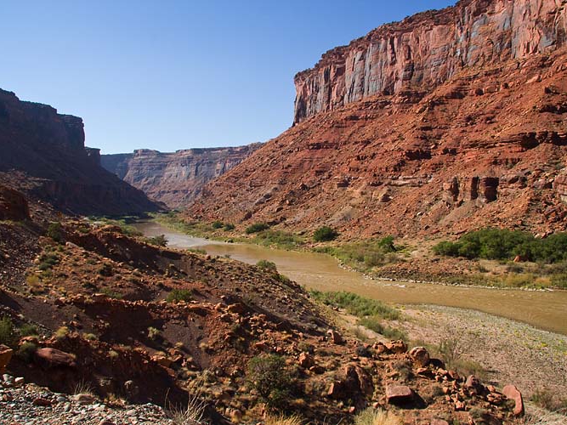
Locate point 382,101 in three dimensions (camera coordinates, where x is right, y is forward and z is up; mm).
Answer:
(18071, 76808, 20344)

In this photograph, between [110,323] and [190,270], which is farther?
[190,270]

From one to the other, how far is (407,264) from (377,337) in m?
17.4

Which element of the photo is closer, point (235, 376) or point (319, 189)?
point (235, 376)

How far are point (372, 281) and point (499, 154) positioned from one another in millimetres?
23761

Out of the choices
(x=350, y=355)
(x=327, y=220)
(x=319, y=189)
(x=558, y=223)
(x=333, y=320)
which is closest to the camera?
(x=350, y=355)

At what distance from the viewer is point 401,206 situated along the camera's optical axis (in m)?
47.5

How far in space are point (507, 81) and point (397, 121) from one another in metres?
18.0

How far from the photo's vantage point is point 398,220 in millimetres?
44843

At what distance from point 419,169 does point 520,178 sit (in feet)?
49.1

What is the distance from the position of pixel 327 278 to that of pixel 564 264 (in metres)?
14.9

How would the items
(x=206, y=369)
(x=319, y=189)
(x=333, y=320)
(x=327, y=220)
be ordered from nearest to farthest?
(x=206, y=369)
(x=333, y=320)
(x=327, y=220)
(x=319, y=189)

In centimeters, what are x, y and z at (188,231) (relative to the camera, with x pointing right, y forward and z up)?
(-1615, 7032, -325)

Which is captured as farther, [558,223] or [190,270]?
[558,223]

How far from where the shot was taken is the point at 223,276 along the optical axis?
59.4ft

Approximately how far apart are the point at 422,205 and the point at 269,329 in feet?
122

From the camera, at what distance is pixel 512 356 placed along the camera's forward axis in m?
13.6

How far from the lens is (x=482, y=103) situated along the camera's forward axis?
53.7 metres

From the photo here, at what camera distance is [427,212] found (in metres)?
43.7

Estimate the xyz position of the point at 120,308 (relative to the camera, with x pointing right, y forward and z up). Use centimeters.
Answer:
(-395, 999, -231)

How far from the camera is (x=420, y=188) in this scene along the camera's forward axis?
160ft

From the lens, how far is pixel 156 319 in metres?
10.3

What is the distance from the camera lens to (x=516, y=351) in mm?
14124
